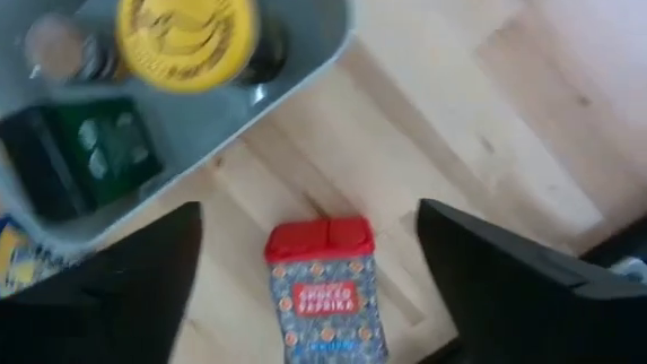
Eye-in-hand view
Query: Determine the lateral and vertical displacement of the end effector required to align it with the patterned label @ <324, 300> in the gripper frame. I need it in cm. Format: JSON Positive means left and down.
Result: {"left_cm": -1.4, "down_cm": 9.8}
Query: Determine the lateral and vertical displacement of the end effector required to align it with the yellow-lidded jar @ <189, 18> in the gripper frame. I need it in cm. Format: JSON Use signs: + is left and down.
Result: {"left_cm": 4.3, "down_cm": -5.6}
Query: Determine the lateral and vertical displacement of the end effector required to align it with the red lid @ <337, 239> in the gripper frame. I need it in cm. Format: JSON Use signs: + is left and down.
Result: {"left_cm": -2.1, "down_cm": 6.4}
Query: For this image, determine the depth of the yellow-lidded jar @ <189, 18>. I need it in cm. Format: JSON
Result: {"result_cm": 12.8}
Query: Is the red lid @ <337, 239> beyond where the jaws end up after a 18 cm advance along their pointing direction? Format: JSON
Result: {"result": false}
Query: Along the approach direction, how far must the gripper still advance to reach the patterned label @ <324, 300>? I need it in cm. Format: JSON
Result: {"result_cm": 7.5}
